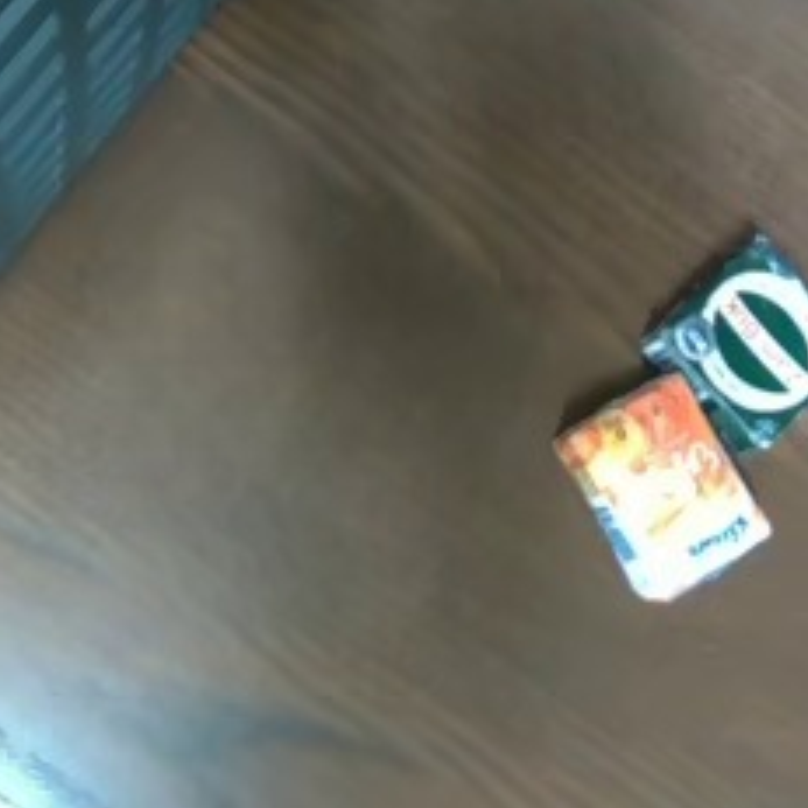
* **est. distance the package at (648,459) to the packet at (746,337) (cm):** 7
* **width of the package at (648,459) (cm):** 5
